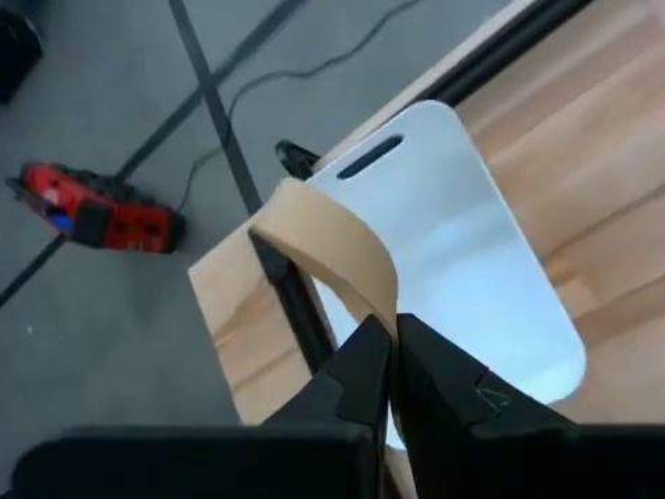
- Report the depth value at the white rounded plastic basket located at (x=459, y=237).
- Roughly 0.34 m
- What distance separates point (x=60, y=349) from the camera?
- Roughly 2.20 m
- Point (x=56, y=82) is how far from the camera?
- Roughly 2.41 m
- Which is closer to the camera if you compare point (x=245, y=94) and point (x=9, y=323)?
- Point (x=245, y=94)
